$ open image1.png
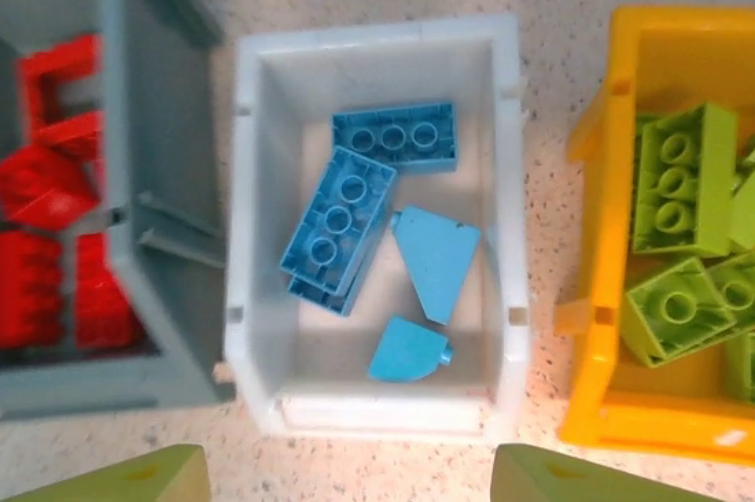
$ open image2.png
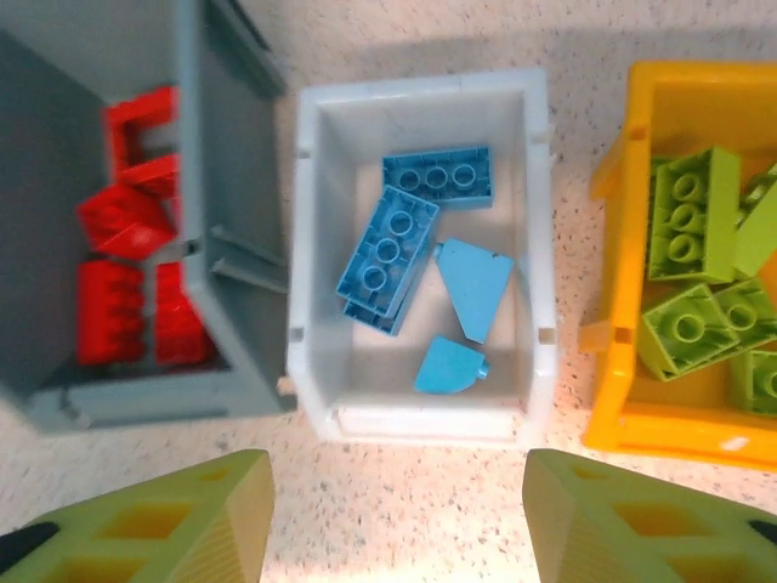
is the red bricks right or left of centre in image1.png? left
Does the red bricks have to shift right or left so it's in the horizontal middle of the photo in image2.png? right
